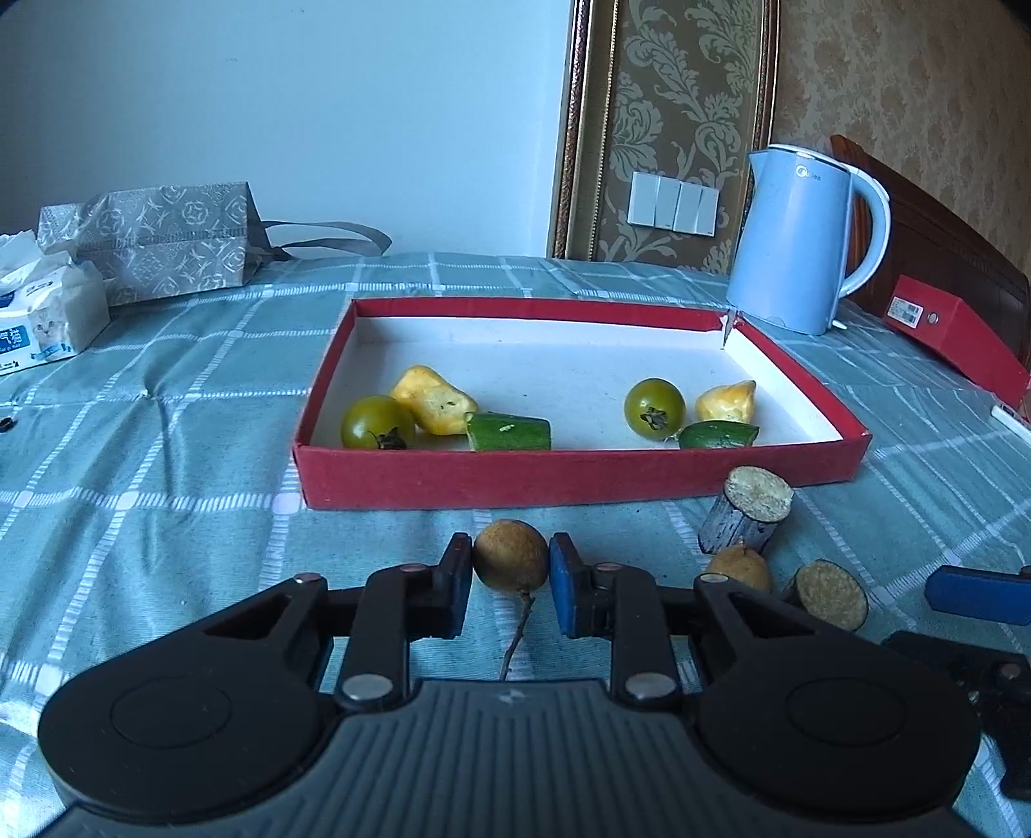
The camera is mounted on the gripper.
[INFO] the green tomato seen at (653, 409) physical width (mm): 34
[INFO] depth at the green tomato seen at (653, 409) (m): 0.25
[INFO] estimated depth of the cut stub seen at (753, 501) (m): 0.18
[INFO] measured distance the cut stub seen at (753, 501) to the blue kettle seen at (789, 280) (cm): 45
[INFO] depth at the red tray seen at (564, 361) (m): 0.33
